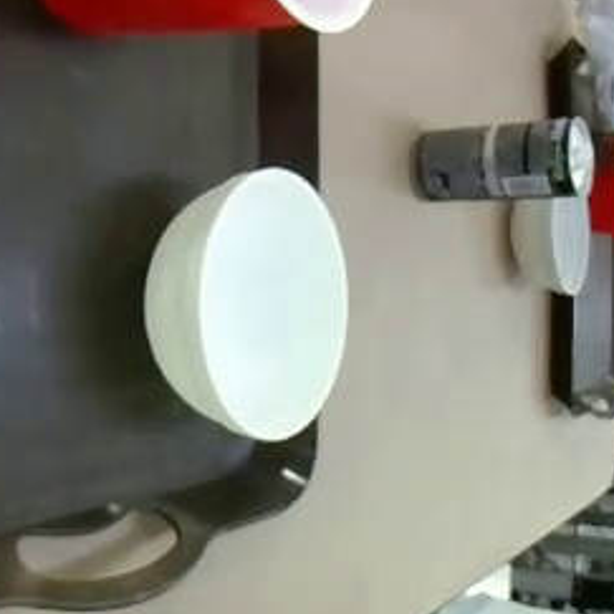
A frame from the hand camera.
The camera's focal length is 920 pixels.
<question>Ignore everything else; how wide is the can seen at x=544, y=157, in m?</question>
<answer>The width across the can seen at x=544, y=157 works out to 0.050 m.</answer>
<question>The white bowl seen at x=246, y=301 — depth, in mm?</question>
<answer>Along the camera's viewing axis, the white bowl seen at x=246, y=301 is 361 mm out.</answer>
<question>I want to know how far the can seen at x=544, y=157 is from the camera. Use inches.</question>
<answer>The z-distance from the camera to the can seen at x=544, y=157 is 21.7 in.</answer>
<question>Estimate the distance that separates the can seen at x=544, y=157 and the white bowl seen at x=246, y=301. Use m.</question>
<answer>A straight line from the can seen at x=544, y=157 to the white bowl seen at x=246, y=301 would be 0.284 m long.</answer>
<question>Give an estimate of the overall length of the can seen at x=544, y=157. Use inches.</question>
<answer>Tip to tip, the can seen at x=544, y=157 measures about 4.7 in.</answer>
